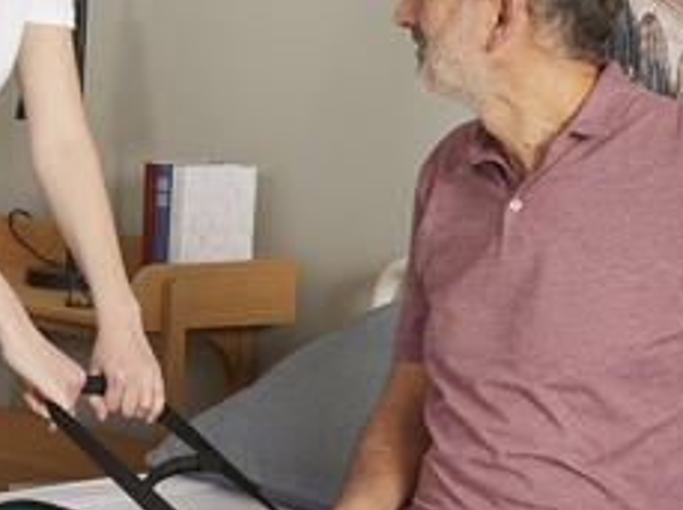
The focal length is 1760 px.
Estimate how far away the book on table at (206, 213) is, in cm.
303.1
